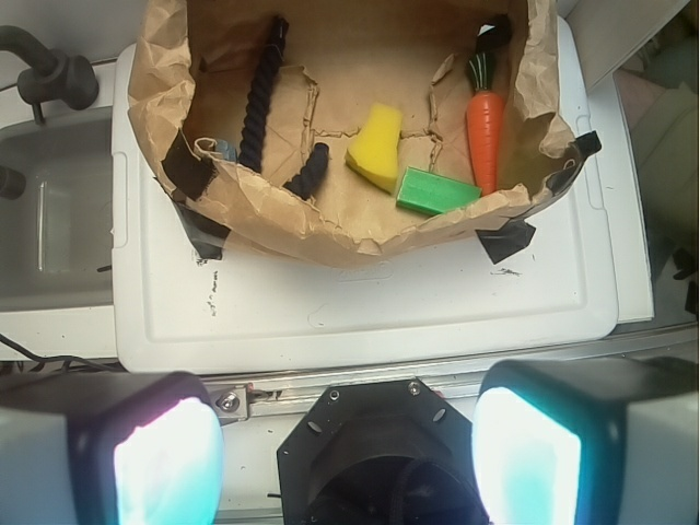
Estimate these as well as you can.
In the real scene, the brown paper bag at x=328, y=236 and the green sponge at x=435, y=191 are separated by 15.2 cm, point to point.
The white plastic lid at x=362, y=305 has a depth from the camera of 28.8 cm.
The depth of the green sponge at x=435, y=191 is 28.0 cm.
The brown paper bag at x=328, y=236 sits 16.1 cm from the camera.
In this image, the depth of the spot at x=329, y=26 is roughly 28.7 cm.
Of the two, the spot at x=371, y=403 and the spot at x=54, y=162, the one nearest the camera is the spot at x=371, y=403.
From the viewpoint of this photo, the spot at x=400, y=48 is 29.9 cm away.
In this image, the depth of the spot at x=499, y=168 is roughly 26.7 cm.
